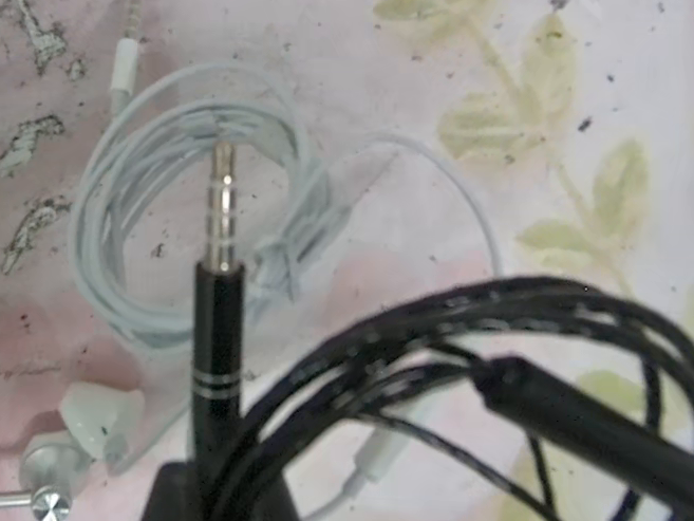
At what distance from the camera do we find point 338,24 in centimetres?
16.7

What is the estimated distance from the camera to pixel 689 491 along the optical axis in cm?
9.7

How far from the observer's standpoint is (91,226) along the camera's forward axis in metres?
0.160

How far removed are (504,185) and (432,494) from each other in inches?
2.87

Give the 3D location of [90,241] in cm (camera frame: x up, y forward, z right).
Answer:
(0.4, 16.1, -6.0)

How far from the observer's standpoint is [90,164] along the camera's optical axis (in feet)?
0.515

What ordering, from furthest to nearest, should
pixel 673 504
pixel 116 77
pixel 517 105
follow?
pixel 517 105
pixel 116 77
pixel 673 504

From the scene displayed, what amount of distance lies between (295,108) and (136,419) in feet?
0.258

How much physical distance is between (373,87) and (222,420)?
9.2 centimetres

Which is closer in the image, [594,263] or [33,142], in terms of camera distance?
[33,142]

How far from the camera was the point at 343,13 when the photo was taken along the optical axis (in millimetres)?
167

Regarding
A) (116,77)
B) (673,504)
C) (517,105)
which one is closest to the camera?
(673,504)

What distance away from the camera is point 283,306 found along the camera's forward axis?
177 mm

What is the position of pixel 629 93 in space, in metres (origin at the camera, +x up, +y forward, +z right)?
(0.040, 0.189, 0.069)

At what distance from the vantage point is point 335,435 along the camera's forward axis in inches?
7.37

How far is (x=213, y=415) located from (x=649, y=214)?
13.3cm

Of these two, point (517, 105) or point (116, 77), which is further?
point (517, 105)

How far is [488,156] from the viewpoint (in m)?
0.183

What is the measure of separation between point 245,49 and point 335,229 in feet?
0.152

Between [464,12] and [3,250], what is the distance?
0.404ft

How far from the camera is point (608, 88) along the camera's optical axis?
187 millimetres

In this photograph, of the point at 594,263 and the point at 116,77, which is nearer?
the point at 116,77

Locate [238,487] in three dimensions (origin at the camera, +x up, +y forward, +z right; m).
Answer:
(-0.026, 0.095, -0.014)
